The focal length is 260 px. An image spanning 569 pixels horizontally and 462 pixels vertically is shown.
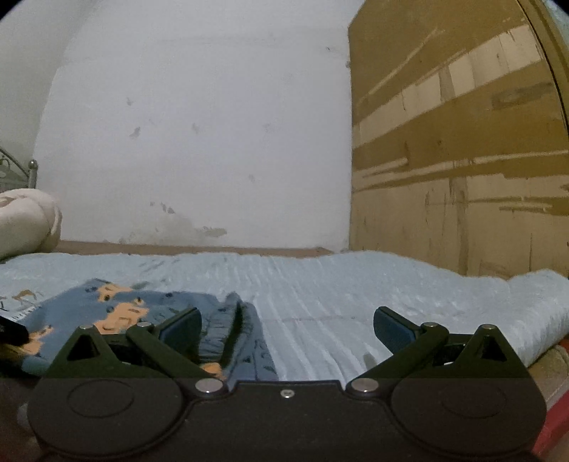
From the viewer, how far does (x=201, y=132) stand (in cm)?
148.3

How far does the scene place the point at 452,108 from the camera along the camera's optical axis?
28.42 inches

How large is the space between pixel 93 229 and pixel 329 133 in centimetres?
170.1

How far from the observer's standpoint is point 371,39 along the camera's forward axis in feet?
4.070

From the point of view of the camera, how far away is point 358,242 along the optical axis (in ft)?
5.075

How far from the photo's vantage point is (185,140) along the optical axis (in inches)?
57.98

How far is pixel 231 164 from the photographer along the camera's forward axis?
153.3cm

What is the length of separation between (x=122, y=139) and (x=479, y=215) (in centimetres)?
193.5

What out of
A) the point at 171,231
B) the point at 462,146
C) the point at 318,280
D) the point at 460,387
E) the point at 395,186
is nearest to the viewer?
the point at 460,387

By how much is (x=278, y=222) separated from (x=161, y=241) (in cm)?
74.2

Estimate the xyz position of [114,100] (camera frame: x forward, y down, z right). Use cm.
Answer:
(135.0, -101.4, -121.9)

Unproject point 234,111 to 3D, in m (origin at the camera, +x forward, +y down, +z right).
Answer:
(1.501, -0.849, -0.341)

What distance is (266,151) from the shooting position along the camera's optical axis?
5.112ft

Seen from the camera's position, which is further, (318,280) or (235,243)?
(235,243)

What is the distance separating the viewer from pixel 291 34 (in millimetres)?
1503

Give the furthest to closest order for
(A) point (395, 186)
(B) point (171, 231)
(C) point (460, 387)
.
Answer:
(B) point (171, 231), (A) point (395, 186), (C) point (460, 387)

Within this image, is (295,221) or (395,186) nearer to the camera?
(395,186)

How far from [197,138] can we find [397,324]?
5.460 ft

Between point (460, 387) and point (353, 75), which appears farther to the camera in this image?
point (353, 75)

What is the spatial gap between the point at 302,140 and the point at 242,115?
0.419m

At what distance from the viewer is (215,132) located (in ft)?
4.914

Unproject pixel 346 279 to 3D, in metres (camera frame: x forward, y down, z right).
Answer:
(0.516, 0.068, 0.115)

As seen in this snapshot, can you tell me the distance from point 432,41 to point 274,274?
112.8 centimetres
